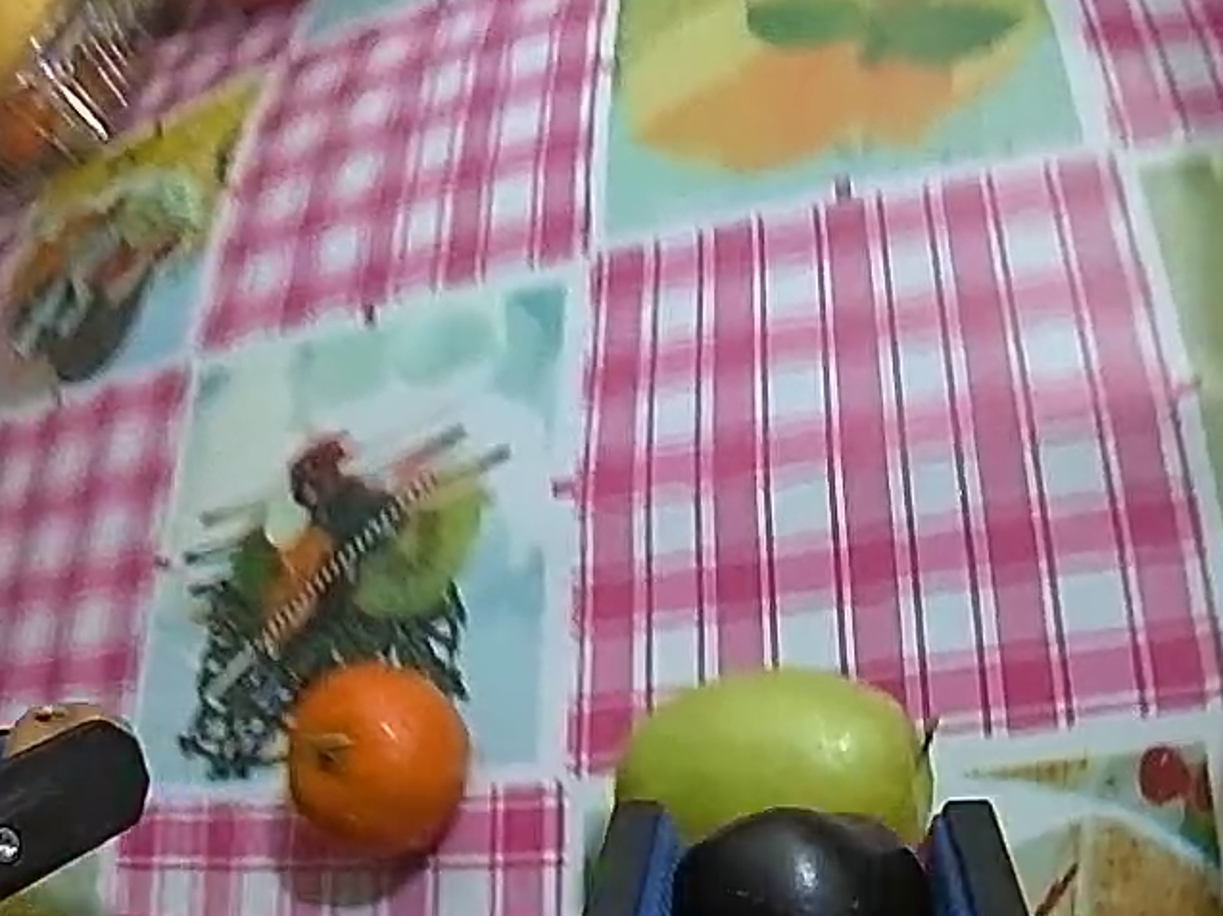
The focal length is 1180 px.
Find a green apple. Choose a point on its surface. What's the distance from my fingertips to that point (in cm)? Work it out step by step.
Where the fingertips would meet: at (799, 859), depth ≈ 12.9 cm
Green apple: at (747, 744), depth ≈ 17.4 cm
Ahead = object depth − fingertip depth = 17.4 − 12.9 = 4.5 cm
Right of the fingertips ≈ -0.7 cm
Down from the fingertips ≈ -0.5 cm
Distance = √(ahead² + right² + down²) = √(4.5² + (-0.7)² + (-0.5)²) = 4.6 cm
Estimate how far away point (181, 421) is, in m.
0.291
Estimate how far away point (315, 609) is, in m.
0.253
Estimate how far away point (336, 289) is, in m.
0.291
